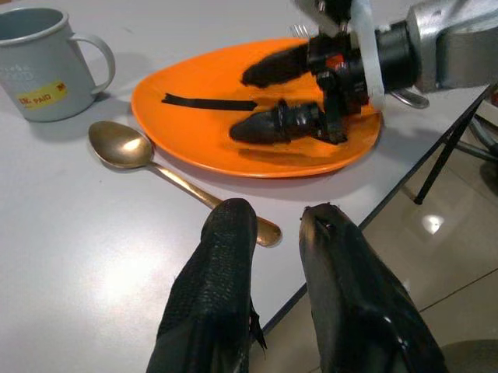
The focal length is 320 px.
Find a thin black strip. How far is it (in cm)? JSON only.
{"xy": [234, 105], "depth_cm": 31.1}
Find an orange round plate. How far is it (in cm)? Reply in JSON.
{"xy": [191, 134], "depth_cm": 28.4}
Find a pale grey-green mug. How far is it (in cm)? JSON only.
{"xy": [45, 77], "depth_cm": 28.2}
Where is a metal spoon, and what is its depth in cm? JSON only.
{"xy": [120, 145], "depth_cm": 27.3}
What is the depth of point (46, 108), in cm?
30.2
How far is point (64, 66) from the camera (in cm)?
28.8
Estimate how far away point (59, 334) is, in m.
0.181
